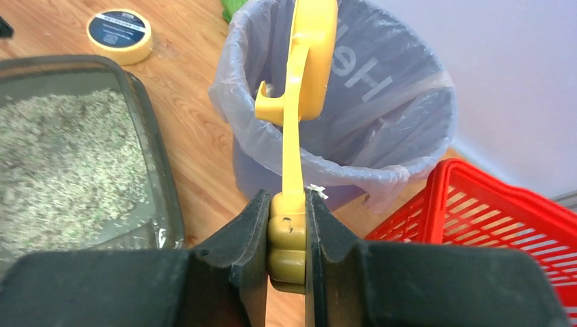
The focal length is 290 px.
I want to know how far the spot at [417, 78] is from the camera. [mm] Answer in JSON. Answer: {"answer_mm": 350}
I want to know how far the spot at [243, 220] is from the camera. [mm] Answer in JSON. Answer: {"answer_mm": 101}
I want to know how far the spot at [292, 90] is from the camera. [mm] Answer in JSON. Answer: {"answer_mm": 180}
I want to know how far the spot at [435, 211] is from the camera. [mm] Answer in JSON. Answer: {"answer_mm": 283}
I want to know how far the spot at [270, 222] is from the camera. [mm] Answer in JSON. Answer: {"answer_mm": 118}
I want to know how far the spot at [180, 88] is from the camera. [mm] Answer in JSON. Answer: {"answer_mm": 558}
